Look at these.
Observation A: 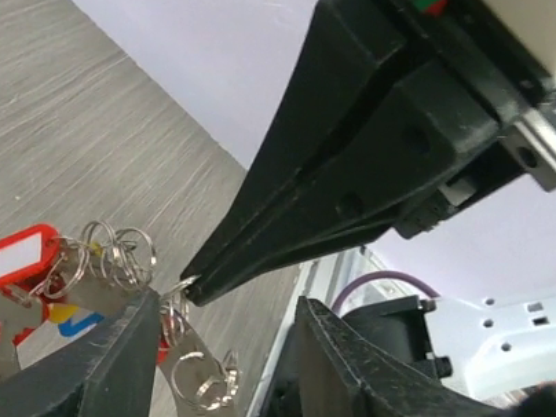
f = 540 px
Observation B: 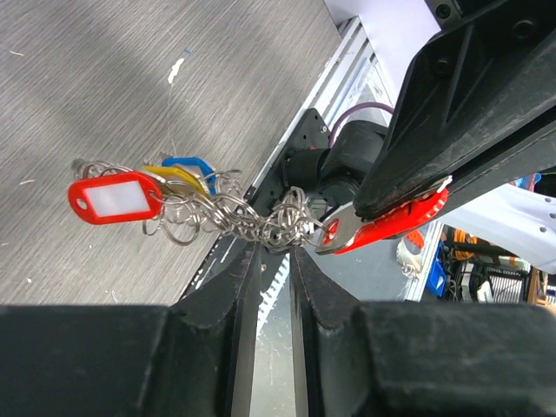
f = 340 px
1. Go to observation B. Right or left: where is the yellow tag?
left
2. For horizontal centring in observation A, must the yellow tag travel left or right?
right
